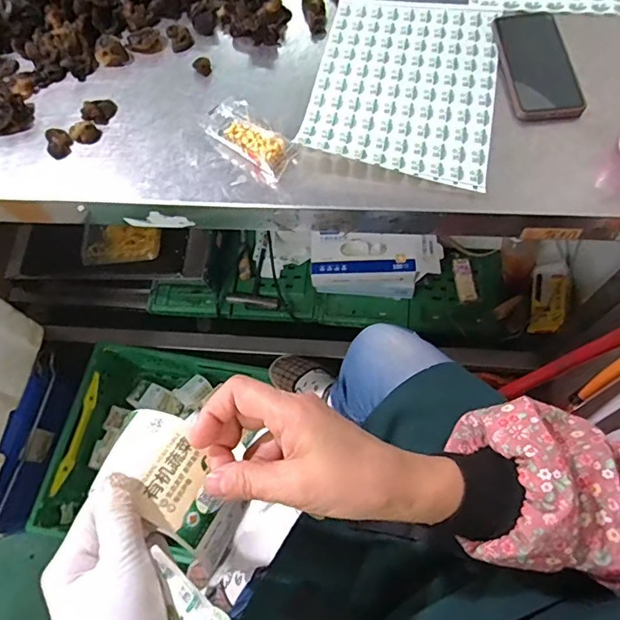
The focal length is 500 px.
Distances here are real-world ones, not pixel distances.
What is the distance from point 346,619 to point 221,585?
456mm

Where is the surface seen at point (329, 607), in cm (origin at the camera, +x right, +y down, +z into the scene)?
(2.1, 30.6, 52.3)

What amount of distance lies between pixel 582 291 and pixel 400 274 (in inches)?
14.94

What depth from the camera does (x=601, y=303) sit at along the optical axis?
0.831m

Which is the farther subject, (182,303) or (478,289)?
(182,303)

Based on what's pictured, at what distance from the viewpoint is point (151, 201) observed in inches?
22.04

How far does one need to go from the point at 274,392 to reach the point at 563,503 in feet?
0.591

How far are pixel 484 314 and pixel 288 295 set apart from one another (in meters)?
0.429

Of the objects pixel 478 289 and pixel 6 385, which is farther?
pixel 478 289

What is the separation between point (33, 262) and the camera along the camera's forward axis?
3.768 ft

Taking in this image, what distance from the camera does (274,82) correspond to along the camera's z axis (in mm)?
601

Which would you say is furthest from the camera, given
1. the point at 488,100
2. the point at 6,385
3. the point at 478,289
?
the point at 478,289

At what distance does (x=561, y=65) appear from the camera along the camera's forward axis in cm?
56.3

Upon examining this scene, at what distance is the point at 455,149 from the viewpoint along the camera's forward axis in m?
0.536

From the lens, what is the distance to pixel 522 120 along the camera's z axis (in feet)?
1.759

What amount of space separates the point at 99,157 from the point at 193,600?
1.622 feet

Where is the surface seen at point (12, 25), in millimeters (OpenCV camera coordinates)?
(-385, -370, 637)

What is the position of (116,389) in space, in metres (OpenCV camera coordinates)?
(-0.467, 0.190, 1.220)

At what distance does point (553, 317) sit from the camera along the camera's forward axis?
0.991 m

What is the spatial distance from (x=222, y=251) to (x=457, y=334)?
0.553m

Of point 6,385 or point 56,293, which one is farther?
point 56,293

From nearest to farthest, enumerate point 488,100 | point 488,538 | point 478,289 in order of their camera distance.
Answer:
point 488,538 → point 488,100 → point 478,289

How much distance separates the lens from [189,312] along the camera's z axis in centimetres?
114.0
